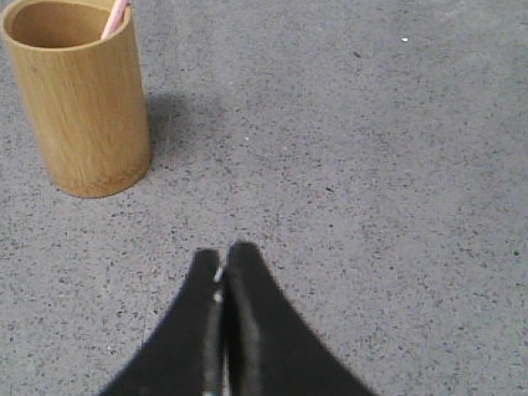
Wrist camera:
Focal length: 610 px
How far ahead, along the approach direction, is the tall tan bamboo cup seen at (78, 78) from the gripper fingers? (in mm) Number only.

253

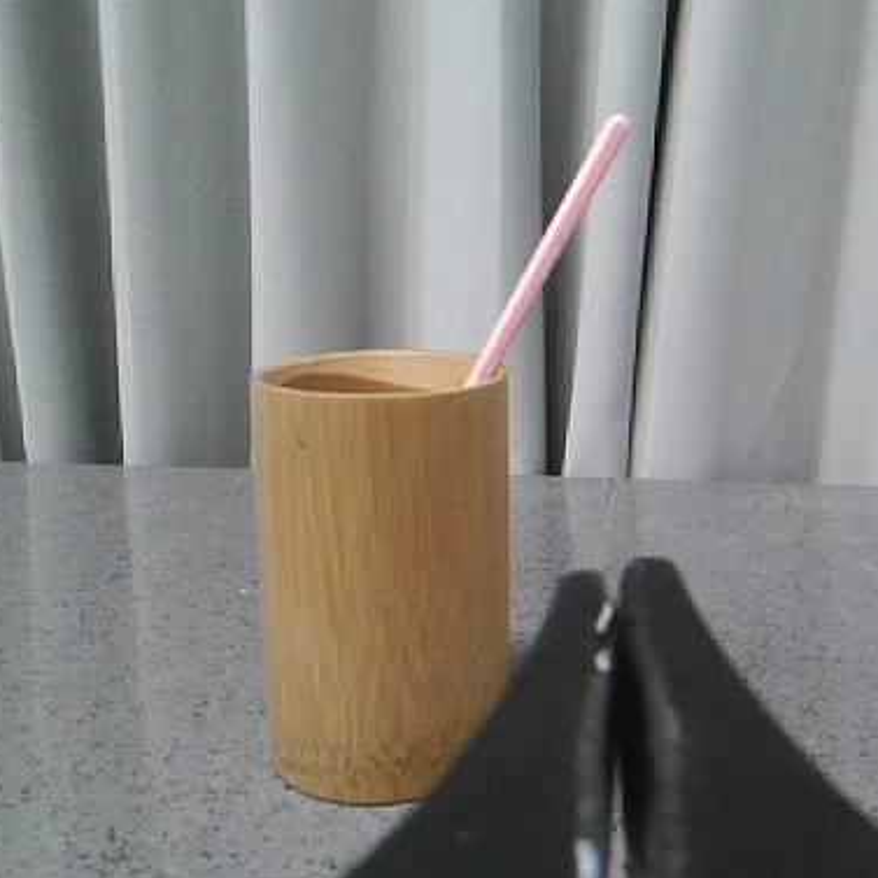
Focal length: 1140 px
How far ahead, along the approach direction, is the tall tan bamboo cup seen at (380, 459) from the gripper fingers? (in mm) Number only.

203

